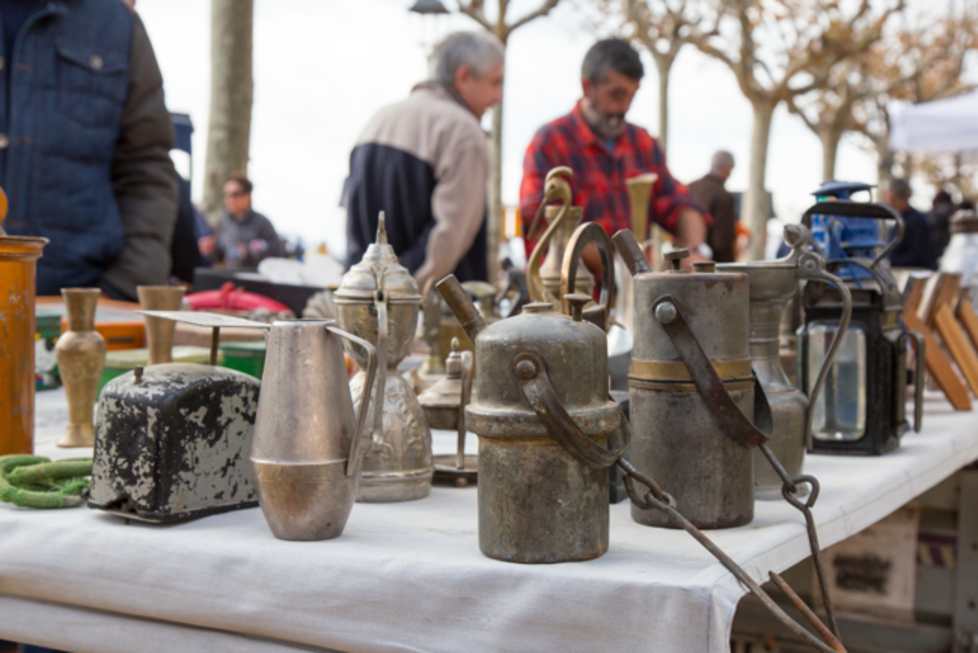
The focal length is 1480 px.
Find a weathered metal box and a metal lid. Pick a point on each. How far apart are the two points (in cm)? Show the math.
Weathered metal box: pixel (175, 444), depth ~ 119.4 cm
Metal lid: pixel (378, 275), depth ~ 129.4 cm
Gap across the image ~ 21.0 cm
Depth gap = 129.4 - 119.4 = 10.0 cm
Straight-line distance = sqrt(gap across the image**2 + depth gap**2) = sqrt(21.0**2 + 10.0**2) = 23.3 cm
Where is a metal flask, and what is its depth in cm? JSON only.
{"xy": [680, 394], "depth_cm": 120.2}
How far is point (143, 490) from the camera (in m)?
1.191
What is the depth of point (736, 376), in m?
1.211
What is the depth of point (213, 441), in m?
1.226
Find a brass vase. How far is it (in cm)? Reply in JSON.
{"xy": [80, 365], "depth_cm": 148.3}
